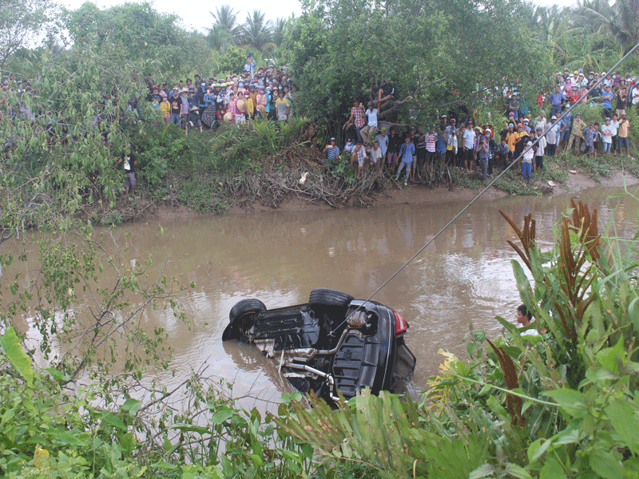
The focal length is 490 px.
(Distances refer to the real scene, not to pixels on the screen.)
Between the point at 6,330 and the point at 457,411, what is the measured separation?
2.52 meters

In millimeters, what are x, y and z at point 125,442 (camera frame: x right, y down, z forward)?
(-1103, 1153, 2801)

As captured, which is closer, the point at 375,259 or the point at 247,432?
the point at 247,432

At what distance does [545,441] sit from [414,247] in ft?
32.6

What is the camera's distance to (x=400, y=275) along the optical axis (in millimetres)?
9477

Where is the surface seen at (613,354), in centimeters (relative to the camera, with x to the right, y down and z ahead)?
(92, 36, 154)

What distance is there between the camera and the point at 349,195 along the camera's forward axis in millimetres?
17344

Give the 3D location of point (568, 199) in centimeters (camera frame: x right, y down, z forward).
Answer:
(891, -144, 1767)

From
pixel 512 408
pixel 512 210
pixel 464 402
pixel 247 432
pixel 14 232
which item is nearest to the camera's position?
pixel 512 408

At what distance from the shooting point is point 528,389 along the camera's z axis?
2039 millimetres

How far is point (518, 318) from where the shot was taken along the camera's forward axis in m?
5.60

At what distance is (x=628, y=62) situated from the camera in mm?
27281

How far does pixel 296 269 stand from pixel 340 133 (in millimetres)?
9401

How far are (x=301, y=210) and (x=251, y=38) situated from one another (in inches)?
1232

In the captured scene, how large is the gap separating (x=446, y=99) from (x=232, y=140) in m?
7.69

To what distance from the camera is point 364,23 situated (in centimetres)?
1492

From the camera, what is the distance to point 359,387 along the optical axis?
14.8 feet

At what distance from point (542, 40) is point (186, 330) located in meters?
32.2

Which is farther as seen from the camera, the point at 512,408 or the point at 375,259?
the point at 375,259

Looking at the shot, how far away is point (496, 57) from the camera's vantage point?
1534 centimetres

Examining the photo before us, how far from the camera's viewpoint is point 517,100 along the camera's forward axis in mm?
16797

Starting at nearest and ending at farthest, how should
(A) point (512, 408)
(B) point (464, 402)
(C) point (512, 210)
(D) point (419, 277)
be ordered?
(A) point (512, 408) → (B) point (464, 402) → (D) point (419, 277) → (C) point (512, 210)

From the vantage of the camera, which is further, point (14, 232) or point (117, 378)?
point (14, 232)
